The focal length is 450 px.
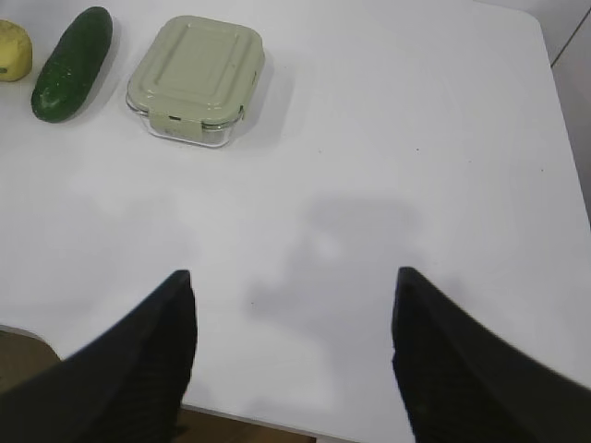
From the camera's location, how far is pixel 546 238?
43.6 cm

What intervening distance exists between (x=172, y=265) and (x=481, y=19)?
53.4cm

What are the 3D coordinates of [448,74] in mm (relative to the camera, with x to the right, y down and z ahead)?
(184, -159, 557)

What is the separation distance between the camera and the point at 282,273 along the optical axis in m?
0.385

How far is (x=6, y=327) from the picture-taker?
1.113ft

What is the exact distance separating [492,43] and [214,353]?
0.523 metres

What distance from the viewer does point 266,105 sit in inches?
19.43

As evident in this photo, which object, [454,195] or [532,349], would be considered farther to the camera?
[454,195]

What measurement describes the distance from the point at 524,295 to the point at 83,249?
1.240 feet

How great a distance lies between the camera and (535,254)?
42.5cm

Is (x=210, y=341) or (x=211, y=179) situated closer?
(x=210, y=341)

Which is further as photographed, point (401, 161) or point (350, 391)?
point (401, 161)

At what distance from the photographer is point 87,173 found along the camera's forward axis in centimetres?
41.9

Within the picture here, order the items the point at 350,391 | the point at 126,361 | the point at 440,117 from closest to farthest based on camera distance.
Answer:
the point at 126,361
the point at 350,391
the point at 440,117

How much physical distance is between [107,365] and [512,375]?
0.217 ft

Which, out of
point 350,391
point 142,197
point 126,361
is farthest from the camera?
point 142,197

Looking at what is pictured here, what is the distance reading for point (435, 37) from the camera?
0.596 m

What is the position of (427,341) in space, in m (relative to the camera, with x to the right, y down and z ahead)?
(0.027, 0.029, 0.095)

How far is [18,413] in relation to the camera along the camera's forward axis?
0.062 metres

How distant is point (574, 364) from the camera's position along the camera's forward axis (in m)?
0.370

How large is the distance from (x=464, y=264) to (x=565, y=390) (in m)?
0.360

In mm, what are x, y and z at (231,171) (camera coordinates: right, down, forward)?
(-64, -32, 438)

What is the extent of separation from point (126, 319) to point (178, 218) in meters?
0.319
